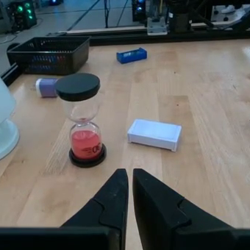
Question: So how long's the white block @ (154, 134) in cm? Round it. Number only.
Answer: 6

